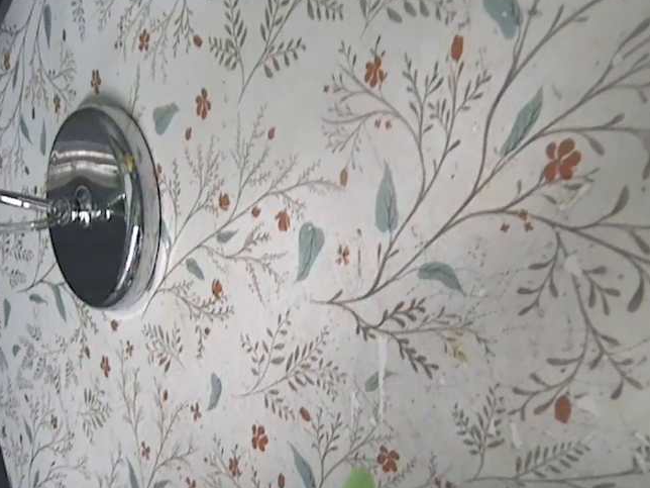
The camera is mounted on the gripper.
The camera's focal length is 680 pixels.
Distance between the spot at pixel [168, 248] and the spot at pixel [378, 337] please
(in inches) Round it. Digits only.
8
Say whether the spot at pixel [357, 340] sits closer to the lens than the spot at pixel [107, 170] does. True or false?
true
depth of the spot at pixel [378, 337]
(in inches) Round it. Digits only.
14
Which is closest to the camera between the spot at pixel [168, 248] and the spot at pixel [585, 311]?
spot at pixel [585, 311]
